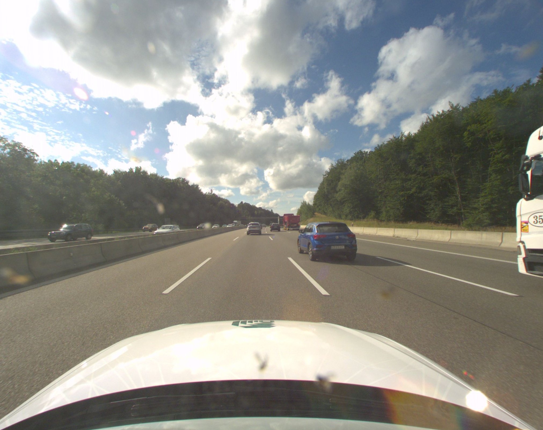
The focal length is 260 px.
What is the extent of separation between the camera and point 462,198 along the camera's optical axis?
49.2m

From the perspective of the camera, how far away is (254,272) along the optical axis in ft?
26.7

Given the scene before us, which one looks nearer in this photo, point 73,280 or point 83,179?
point 73,280

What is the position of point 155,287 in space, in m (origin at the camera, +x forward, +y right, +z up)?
(6.16, -2.88, -1.76)

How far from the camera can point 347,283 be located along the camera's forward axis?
661 cm

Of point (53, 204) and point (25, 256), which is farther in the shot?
point (53, 204)

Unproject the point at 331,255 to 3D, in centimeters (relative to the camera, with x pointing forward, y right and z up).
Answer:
(882, 194, -134)

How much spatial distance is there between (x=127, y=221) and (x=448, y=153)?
2743 inches

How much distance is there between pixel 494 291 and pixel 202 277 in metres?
6.83

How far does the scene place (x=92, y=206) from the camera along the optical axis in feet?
155

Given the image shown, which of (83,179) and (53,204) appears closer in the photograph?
(53,204)

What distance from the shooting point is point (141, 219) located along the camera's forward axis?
69853 millimetres

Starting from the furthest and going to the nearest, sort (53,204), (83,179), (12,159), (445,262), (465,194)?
1. (465,194)
2. (83,179)
3. (53,204)
4. (12,159)
5. (445,262)

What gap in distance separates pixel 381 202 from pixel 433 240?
55.8 metres

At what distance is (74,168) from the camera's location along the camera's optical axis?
4931cm

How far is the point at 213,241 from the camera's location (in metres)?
22.7

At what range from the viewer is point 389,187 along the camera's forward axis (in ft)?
208

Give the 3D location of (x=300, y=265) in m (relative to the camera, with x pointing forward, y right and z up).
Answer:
(9.25, 0.98, -1.76)

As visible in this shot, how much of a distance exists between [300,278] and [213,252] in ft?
25.2

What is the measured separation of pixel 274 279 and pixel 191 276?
2.46 m

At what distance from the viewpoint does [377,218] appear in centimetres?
6966

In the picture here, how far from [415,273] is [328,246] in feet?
8.40

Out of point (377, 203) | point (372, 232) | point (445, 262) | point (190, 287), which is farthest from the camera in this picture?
point (377, 203)
